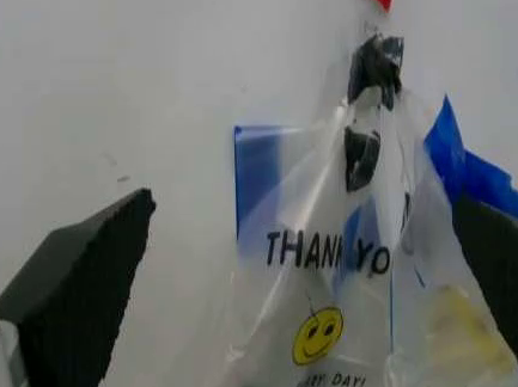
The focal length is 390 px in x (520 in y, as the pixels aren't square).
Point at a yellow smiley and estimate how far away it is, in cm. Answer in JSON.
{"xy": [320, 333], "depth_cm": 48.4}
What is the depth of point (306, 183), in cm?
44.6
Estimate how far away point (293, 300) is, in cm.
43.8
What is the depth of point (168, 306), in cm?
45.0
